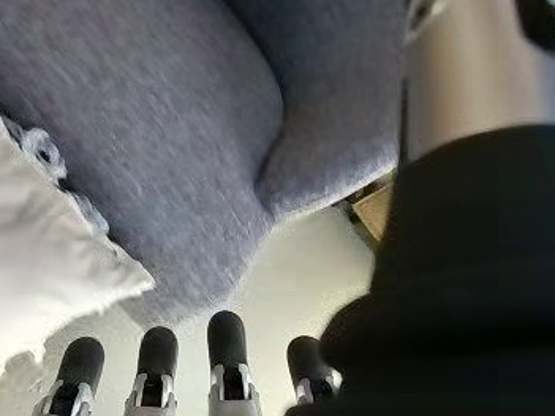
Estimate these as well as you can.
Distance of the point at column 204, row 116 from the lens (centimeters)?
Around 59.6 cm.
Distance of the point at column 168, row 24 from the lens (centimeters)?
Around 64.2 cm.
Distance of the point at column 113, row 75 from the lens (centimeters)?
Around 49.9 cm.
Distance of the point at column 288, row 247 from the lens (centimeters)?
Around 147.4 cm.
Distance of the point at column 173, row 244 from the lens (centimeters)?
Around 48.2 cm.
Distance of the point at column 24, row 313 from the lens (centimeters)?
Around 40.0 cm.
